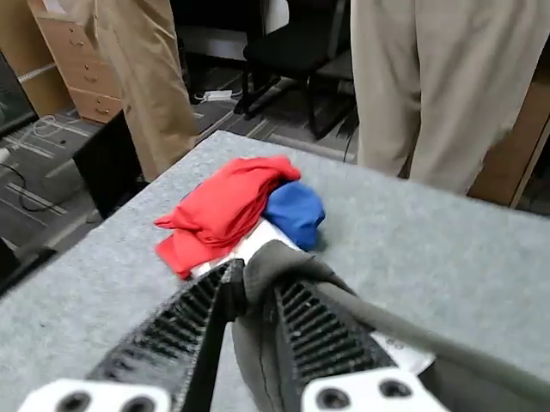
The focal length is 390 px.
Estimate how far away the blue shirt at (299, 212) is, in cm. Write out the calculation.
Actual size ≈ 8.0 cm
Opposite edges: (274, 190), (317, 228)
Size in pixels = √((317 − 274)² + (228 − 190)²) = 57 px
Depth = focal length × actual size / size in pixels = 390 × 8.0 / 57 = 54.7 cm
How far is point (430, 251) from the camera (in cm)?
48.7
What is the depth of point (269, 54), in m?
1.644
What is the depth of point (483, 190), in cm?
104.3
